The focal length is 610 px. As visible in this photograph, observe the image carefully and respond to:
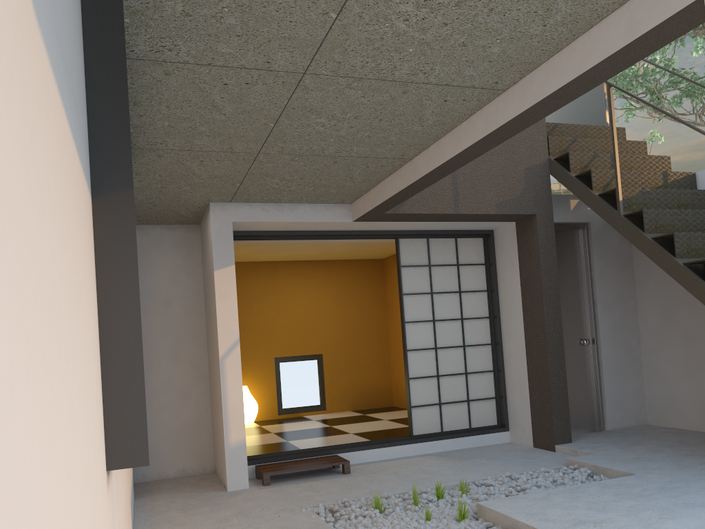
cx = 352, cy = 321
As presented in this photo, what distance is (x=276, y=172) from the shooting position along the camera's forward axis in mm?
3961

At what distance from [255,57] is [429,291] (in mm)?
3590

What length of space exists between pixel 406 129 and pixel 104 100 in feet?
6.57

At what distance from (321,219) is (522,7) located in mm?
2902

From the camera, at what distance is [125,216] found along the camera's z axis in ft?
5.30

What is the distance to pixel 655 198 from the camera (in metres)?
4.75

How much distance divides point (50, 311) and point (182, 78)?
208cm

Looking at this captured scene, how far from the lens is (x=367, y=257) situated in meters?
8.33

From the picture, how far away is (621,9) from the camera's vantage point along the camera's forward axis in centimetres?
220

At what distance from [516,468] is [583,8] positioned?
335 cm

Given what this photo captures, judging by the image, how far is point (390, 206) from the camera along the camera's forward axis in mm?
4527

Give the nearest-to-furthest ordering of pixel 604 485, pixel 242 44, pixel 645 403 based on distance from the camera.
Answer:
pixel 242 44 → pixel 604 485 → pixel 645 403

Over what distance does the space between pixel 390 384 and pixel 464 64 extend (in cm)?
619

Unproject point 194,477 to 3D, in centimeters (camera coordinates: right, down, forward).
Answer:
(-134, 132, 515)

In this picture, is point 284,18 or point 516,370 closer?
point 284,18

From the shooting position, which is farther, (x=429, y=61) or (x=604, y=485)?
(x=604, y=485)

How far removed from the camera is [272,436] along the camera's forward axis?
6.35 meters

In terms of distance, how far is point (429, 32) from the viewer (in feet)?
7.49

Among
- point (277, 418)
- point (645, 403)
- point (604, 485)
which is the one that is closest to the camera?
point (604, 485)

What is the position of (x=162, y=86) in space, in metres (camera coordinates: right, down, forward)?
(-0.81, -1.00, 2.58)

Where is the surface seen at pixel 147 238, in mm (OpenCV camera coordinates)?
(-1768, -719, 5246)

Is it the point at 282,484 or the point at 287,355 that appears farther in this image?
the point at 287,355

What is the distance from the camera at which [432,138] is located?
349 cm
